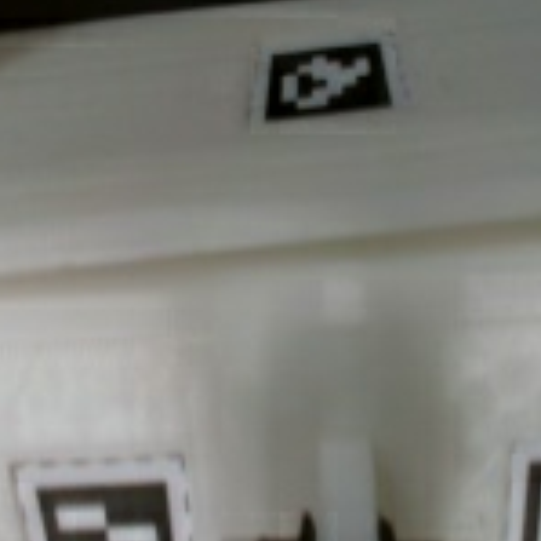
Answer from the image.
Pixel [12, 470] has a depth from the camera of 9 centimetres.
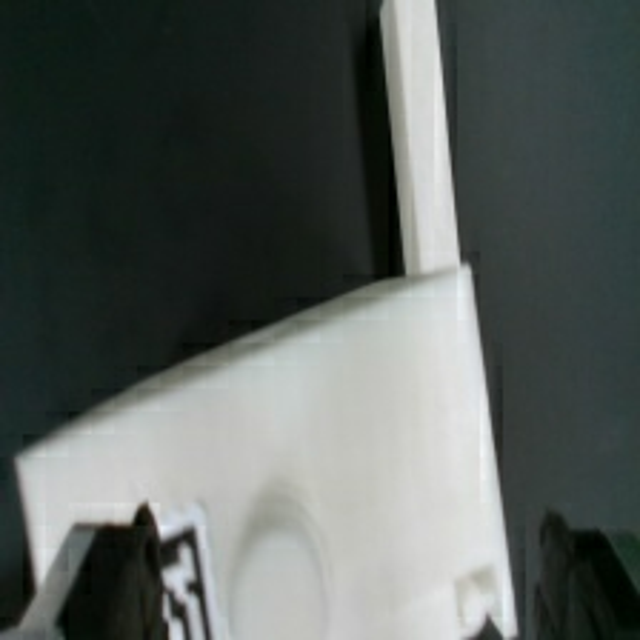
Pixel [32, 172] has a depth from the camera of 24 centimetres.
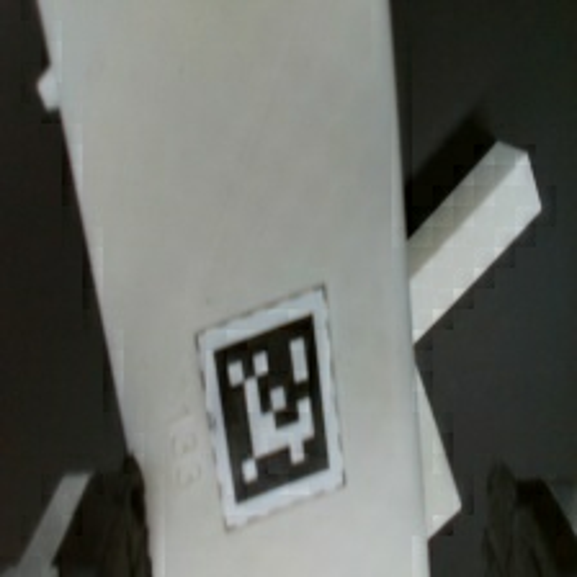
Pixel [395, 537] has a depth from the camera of 8 centimetres.
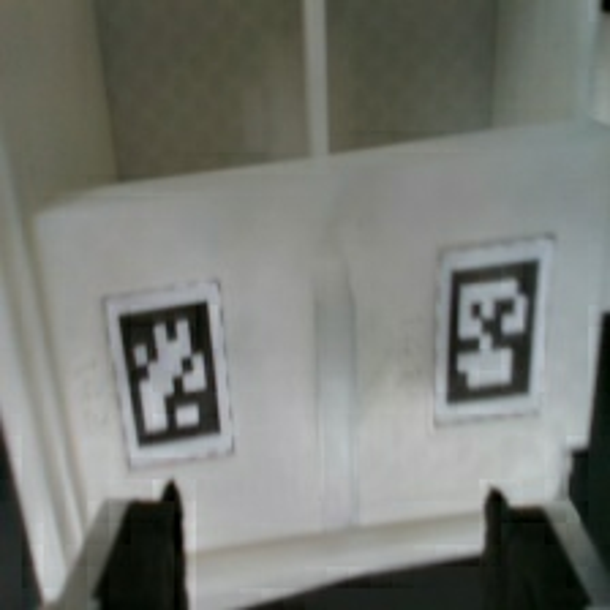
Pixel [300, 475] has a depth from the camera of 11 centimetres.
